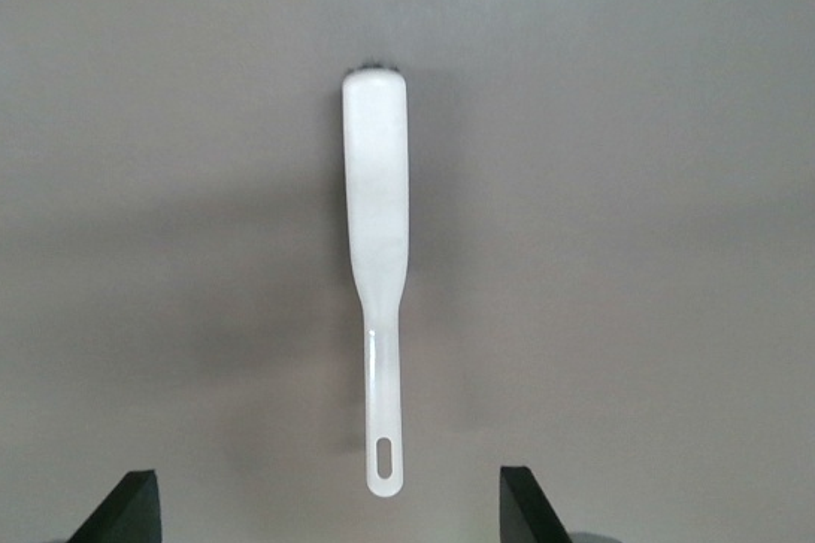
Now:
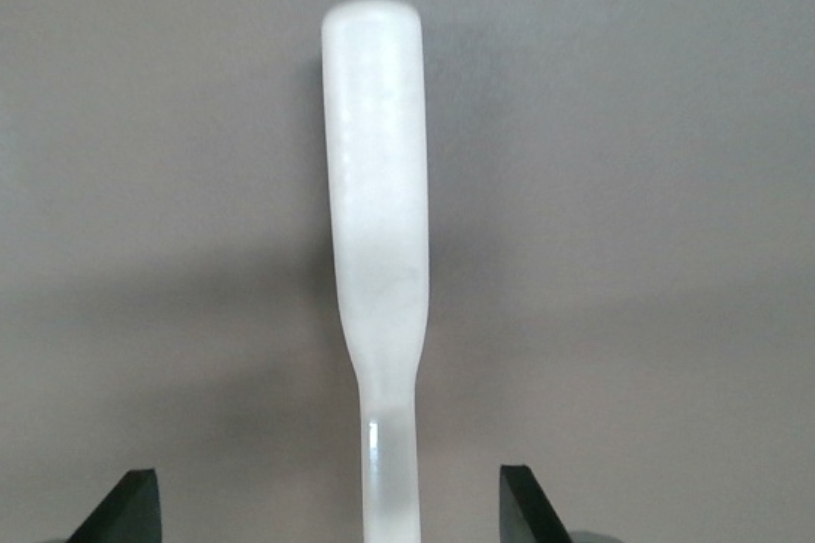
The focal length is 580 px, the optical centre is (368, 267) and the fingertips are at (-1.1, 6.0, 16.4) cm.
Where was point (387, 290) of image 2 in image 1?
[382, 251]
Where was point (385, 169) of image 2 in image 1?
[382, 177]
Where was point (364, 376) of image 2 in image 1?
[367, 304]
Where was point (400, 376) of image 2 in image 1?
[389, 305]
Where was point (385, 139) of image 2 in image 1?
[382, 159]
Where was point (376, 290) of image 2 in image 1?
[375, 250]
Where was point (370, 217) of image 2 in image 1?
[372, 206]
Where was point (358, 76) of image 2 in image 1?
[366, 119]
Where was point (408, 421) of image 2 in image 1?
[394, 332]
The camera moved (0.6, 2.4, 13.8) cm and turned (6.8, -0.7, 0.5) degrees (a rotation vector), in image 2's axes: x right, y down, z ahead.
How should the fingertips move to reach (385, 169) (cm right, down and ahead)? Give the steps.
Same point in image 1: (382, 177)
Lens distortion: small
Corrected for the turn = (382, 177) rotated by (-6.8, 0.7, -0.5) degrees = (388, 246)
Parallax in y = 246 − 169 = 77 px
Pixels from centre = 246 − 267 = -21 px
Depth = (focal length × move down − pixels from centre × move ahead) / parallax = (580 × 2.4 − (-21) × 13.8) / 77 = (1392 − (-289.8)) / 77 = 1681.8 / 77 = 21.8 cm
Right of the camera = (x − centre x) × depth / focal length = (385 − 368) × 21.8 / 580 = 0.6 cm
Down from the camera = (y − centre y) × depth / focal length = (169 − 267) × 21.8 / 580 = -3.7 cm
Offset = (right, down, depth) − fingertips = (0.6, -3.7, 21.8) − (-1.1, 6.0, 16.4) = (1.7, -9.7, 5.4) cm
Between the fingers? no
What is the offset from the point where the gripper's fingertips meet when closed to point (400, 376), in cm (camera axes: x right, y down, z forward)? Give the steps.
Same point in image 1: (389, 305)
Lens distortion: small
Corrected for the turn = (389, 305) rotated by (-6.8, 0.7, -0.5) degrees = (397, 375)
Parallax in x = 397 − 400 = -3 px, too small to triangulate
Estimated depth ≈ 24.4 cm
Right of the camera = (x − centre x) × depth / focal length = (400 − 368) × 24.4 / 580 = 1.3 cm
Down from the camera = (y − centre y) × depth / focal length = (376 − 267) × 24.4 / 580 = 4.6 cm
Offset = (right, down, depth) − fingertips = (1.3, 4.6, 24.4) − (-1.1, 6.0, 16.4) = (2.4, -1.4, 8.0) cm
Between the fingers? no
